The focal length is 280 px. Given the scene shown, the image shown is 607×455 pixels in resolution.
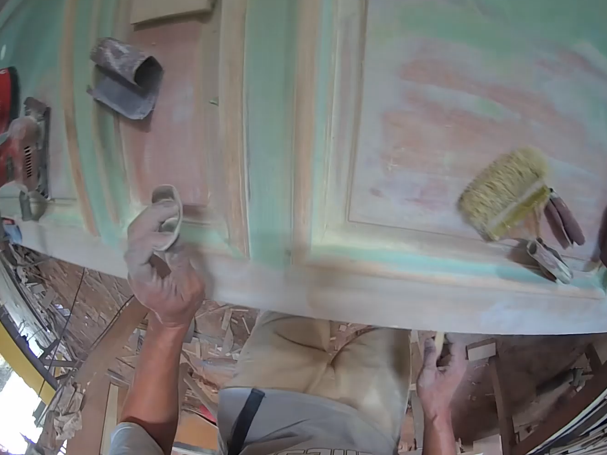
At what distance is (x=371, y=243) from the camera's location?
0.318 meters

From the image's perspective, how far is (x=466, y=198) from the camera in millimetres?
252

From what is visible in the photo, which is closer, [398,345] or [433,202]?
[433,202]

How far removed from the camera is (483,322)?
1.048ft

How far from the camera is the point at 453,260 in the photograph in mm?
295

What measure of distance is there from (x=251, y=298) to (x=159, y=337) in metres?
0.140

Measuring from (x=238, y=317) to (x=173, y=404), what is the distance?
4.419 feet

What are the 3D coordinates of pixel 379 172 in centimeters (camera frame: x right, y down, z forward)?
(7.5, -5.6, 27.3)

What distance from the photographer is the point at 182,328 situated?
1.020 feet

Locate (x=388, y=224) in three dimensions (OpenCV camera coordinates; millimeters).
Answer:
(93, -4, 299)

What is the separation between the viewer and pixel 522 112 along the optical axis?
0.201m

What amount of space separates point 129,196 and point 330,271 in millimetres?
289

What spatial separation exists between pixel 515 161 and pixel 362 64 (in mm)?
173

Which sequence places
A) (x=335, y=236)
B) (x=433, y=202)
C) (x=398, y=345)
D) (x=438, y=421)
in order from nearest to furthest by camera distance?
(x=433, y=202)
(x=335, y=236)
(x=438, y=421)
(x=398, y=345)

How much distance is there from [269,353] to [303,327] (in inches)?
4.19

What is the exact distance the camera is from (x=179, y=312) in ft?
0.934

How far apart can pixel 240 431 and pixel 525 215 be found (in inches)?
21.02

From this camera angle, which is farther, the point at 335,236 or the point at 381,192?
the point at 335,236

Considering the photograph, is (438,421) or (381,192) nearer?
(381,192)

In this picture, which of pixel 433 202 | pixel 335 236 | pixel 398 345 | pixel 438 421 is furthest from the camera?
pixel 398 345

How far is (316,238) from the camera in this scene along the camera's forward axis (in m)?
0.326

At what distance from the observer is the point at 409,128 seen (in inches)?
9.65

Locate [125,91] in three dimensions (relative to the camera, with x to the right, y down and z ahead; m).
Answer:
(-0.207, -0.162, 0.251)
